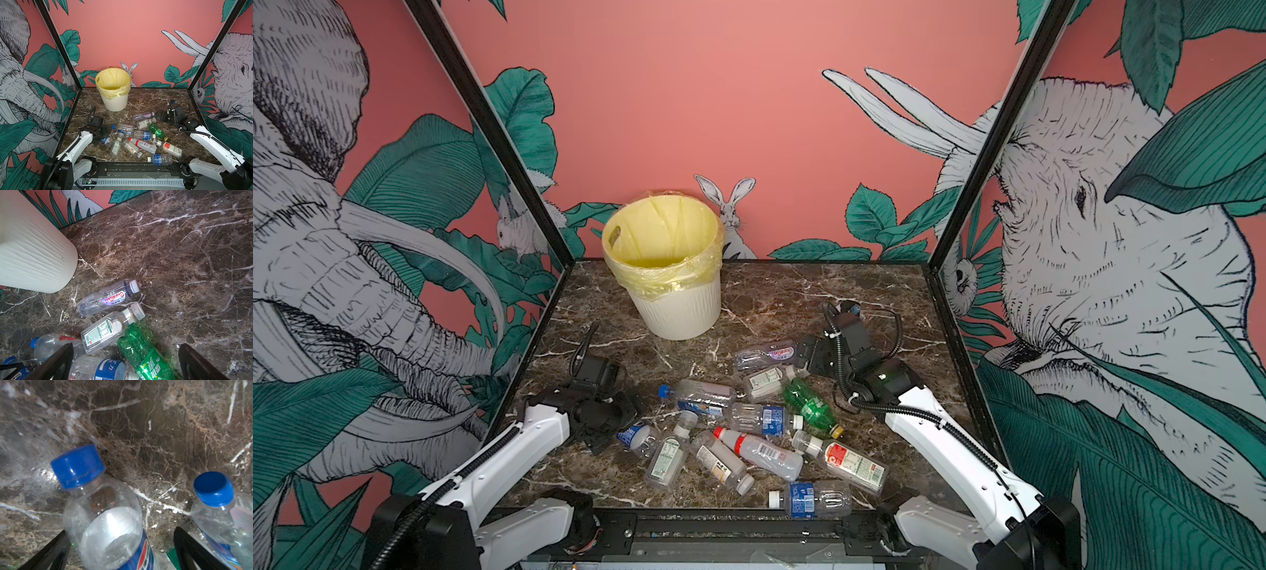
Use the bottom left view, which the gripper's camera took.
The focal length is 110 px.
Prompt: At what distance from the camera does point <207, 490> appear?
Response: 10.9 cm

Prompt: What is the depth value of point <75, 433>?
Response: 9.2 cm

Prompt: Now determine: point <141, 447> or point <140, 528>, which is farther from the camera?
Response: point <141, 447>

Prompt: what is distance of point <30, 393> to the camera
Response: 7.5 cm

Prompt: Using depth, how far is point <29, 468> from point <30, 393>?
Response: 5.6 cm

